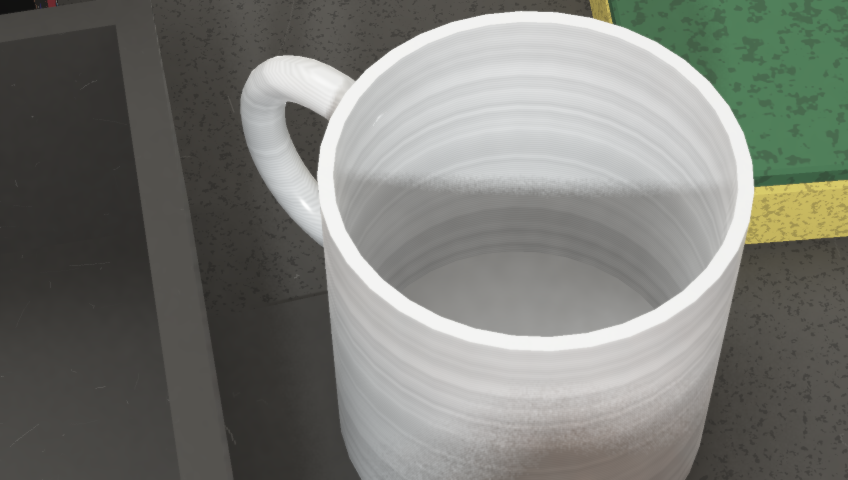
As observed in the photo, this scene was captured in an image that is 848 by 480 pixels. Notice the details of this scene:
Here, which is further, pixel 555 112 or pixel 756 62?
pixel 756 62

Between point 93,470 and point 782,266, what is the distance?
171mm

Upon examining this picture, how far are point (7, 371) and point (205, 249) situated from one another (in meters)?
0.057

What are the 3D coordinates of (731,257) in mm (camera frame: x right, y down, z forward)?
(57, 3, 334)

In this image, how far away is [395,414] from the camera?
1.180 feet

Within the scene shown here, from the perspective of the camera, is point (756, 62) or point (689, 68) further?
point (756, 62)

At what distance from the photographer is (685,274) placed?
40.0 cm

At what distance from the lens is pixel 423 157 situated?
1.297 feet

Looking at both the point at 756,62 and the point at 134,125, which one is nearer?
the point at 134,125

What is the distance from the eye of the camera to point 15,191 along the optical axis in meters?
0.422

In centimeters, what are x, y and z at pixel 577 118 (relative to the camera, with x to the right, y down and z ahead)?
(3.3, -2.6, 39.2)

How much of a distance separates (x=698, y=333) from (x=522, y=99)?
75 mm

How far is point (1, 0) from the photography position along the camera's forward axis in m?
0.419

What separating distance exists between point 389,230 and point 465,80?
0.140 feet

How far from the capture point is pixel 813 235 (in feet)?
1.441

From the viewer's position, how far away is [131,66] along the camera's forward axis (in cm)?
37.8

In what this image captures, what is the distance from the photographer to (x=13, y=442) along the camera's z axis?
40.7 cm

